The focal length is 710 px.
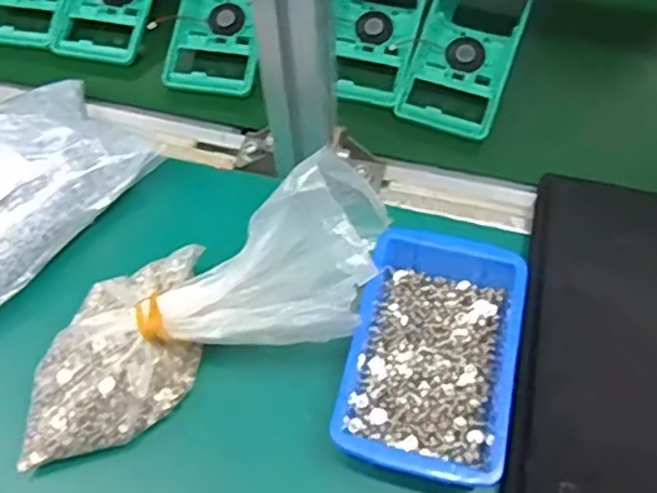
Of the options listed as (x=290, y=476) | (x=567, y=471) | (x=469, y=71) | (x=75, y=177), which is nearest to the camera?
(x=567, y=471)

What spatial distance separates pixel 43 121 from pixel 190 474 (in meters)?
0.278

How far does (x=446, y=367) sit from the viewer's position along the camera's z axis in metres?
0.478

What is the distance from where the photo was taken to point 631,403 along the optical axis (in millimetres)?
447

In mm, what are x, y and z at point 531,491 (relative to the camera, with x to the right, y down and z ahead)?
(116, 138, 425)

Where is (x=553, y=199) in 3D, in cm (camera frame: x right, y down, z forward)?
(16.5, -3.5, 51.6)

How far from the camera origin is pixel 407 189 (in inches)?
21.91

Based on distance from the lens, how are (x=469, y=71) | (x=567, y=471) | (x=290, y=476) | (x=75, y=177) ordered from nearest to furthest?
(x=567, y=471) < (x=290, y=476) < (x=75, y=177) < (x=469, y=71)

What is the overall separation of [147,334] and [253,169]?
0.166 meters

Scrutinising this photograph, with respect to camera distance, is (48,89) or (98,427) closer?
(98,427)

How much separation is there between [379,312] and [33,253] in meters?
0.250

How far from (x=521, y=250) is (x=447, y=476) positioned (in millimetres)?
186

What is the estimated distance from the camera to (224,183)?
22.13 inches

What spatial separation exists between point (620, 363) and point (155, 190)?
361 millimetres

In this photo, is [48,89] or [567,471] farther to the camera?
[48,89]

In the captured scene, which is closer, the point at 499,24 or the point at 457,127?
the point at 457,127

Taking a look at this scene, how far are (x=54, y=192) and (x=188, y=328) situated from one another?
164mm

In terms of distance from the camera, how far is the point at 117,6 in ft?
2.117

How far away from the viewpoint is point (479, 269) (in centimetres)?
49.1

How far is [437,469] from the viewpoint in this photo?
414 mm

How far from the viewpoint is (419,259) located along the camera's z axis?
0.496 m

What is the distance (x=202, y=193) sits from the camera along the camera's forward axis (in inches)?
22.16

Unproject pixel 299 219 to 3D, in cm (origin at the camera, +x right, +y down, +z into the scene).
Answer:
(-1.7, -1.7, 42.9)
